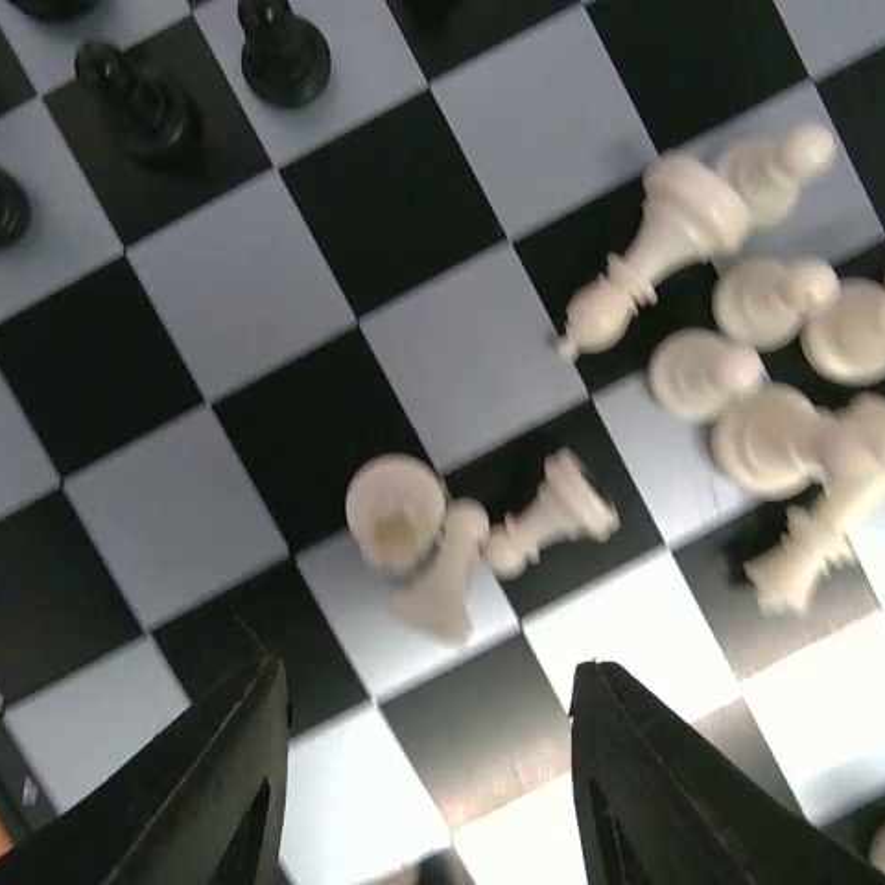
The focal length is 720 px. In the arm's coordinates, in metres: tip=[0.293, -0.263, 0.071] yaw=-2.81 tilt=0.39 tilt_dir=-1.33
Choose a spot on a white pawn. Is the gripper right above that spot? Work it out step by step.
White pawn: pixel (762, 299)
Going straight down, the gripper lands at: (425, 633)
Gap right in the image ≈ 0.058 m
Gap up in the image ≈ 0.058 m
Image right, in the arm's axes = (cos(yaw), sin(yaw)) = (cos(-2.81), sin(-2.81)) = (-0.946, -0.326)
Image up, in the arm's axes = (-sin(yaw), cos(yaw)) = (0.326, -0.946)
Move = gap right × image right + gap up × image up = 0.058 × (-0.946, -0.326) + 0.058 × (0.326, -0.946) = (-0.036, -0.074) m
Goal = tip + move = (0.293, -0.263) + (-0.036, -0.074) = (0.257, -0.337) m
Length of the move = √((-0.036)² + (-0.074)²) = 0.082 m
Lined up (within 0.02 m)? 0.082 ≥ 0.02, so no
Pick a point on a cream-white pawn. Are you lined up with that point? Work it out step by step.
Cream-white pawn: pixel (566, 511)
Going straight down, the gripper lands at: (425, 633)
Gap right in the image ≈ 0.025 m
Gap up in the image ≈ 0.022 m
Image right, in the arm's axes = (cos(yaw), sin(yaw)) = (cos(-2.81), sin(-2.81)) = (-0.946, -0.326)
Image up, in the arm's axes = (-sin(yaw), cos(yaw)) = (0.326, -0.946)
Move = gap right × image right + gap up × image up = 0.025 × (-0.946, -0.326) + 0.022 × (0.326, -0.946) = (-0.016, -0.029) m
Goal = tip + move = (0.293, -0.263) + (-0.016, -0.029) = (0.277, -0.292) m
Length of the move = √((-0.016)² + (-0.029)²) = 0.033 m
Lined up (within 0.02 m)? 0.033 ≥ 0.02, so no
